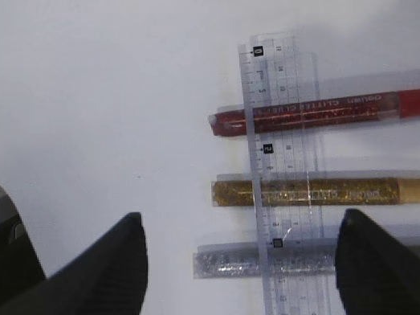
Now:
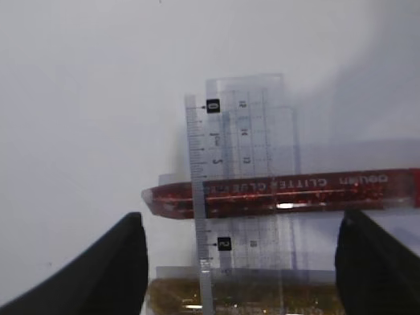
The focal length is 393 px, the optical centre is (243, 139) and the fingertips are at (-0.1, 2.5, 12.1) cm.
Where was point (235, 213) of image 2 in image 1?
[275, 127]
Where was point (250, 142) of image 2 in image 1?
[284, 76]
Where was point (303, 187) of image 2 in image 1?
[322, 107]
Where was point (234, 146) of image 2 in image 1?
[274, 79]
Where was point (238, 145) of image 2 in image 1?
[277, 78]
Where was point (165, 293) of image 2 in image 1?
[226, 188]
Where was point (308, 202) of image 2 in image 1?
[326, 117]
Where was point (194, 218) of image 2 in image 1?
[246, 132]
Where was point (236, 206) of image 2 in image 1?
[276, 122]
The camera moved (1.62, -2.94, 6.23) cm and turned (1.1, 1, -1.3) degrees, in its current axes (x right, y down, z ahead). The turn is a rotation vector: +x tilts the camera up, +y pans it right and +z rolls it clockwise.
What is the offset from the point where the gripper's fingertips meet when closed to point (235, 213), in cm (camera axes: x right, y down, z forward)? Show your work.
Same point in image 1: (275, 127)
Lens distortion: small
With the camera's turn undone = (275, 127) rotated by (-1.1, -1, 1.3) degrees = (268, 135)
Parallax in y = 135 - 213 = -78 px
Pixels from centre = 135 - 139 = -4 px
Depth = (focal length * move down - pixels from centre * move ahead) / parallax = (393 * (-2.94) - (-4) * 6.23) / (-78) = (-1155.42 - (-24.92)) / (-78) = -1130.5 / (-78) = 14.5 cm
Right of the camera = (x - centre x) * depth / focal length = (235 - 243) * 14.5 / 393 = -0.3 cm
Down from the camera = (y - centre y) * depth / focal length = (213 - 139) * 14.5 / 393 = 2.7 cm
From the fingertips = (right, down, depth) - fingertips = (-0.3, 2.7, 14.5) - (-0.1, 2.5, 12.1) = (-0.2, 0.2, 2.4) cm
Between the fingers? no
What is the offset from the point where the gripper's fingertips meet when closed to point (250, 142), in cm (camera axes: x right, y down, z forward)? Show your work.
Same point in image 1: (284, 76)
Lens distortion: small
With the camera's turn undone = (284, 76) rotated by (-1.1, -1, 1.3) degrees = (278, 85)
Parallax in y = 85 - 142 = -57 px
Pixels from centre = 85 - 139 = -54 px
Depth = (focal length * move down - pixels from centre * move ahead) / parallax = (393 * (-2.94) - (-54) * 6.23) / (-57) = (-1155.42 - (-336.42)) / (-57) = -819 / (-57) = 14.4 cm
Right of the camera = (x - centre x) * depth / focal length = (250 - 243) * 14.4 / 393 = 0.3 cm
Down from the camera = (y - centre y) * depth / focal length = (142 - 139) * 14.4 / 393 = 0.1 cm
From the fingertips = (right, down, depth) - fingertips = (0.3, 0.1, 14.4) - (-0.1, 2.5, 12.1) = (0.4, -2.4, 2.3) cm
Between the fingers? no
